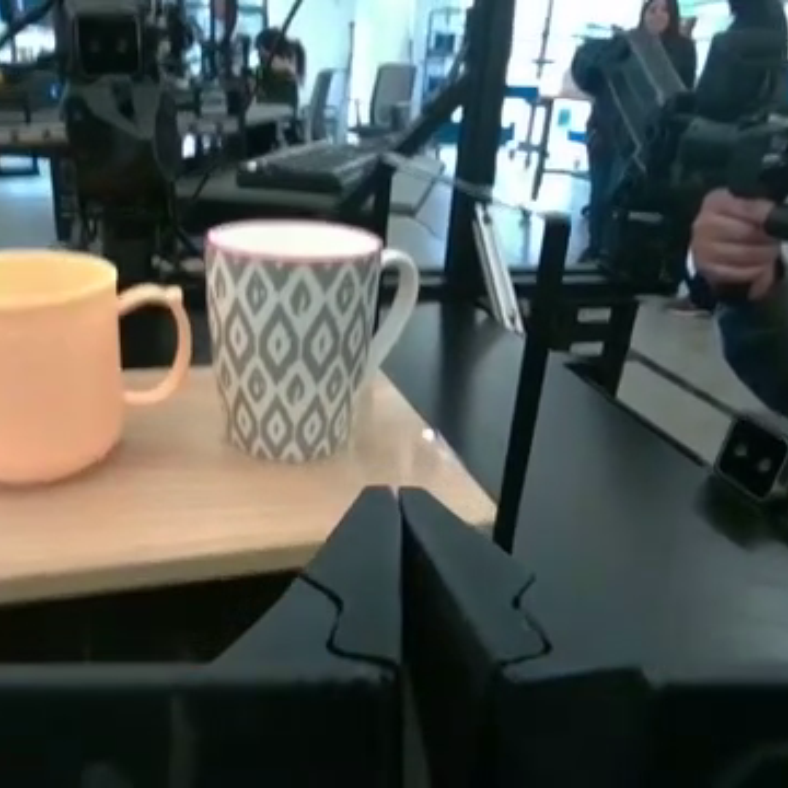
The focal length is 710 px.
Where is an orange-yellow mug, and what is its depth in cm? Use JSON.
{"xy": [22, 307], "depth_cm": 28.1}
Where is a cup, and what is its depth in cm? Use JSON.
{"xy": [294, 270], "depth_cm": 30.5}
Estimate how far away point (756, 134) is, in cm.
68.5
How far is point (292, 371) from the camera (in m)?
0.327
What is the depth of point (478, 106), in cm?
73.9
